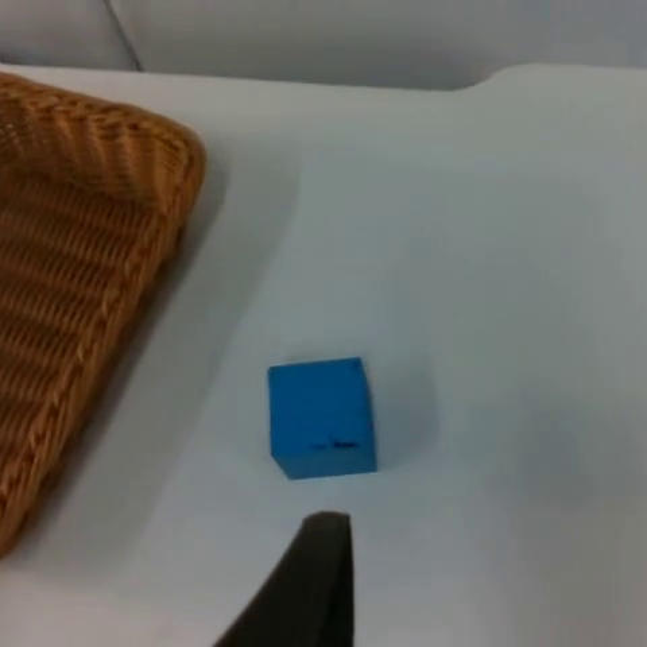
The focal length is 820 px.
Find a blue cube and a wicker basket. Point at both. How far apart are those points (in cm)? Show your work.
Blue cube: at (321, 411), depth ≈ 41.5 cm
Wicker basket: at (78, 188), depth ≈ 53.7 cm
Offset across the image ≈ 21.5 cm
Depth offset = 53.7 - 41.5 = 12.2 cm
Distance = √(offset across the image² + depth offset²) = √(21.5² + 12.2²) = 24.7 cm
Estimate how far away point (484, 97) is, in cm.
55.7
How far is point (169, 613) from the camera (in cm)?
42.7
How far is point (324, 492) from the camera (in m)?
0.447
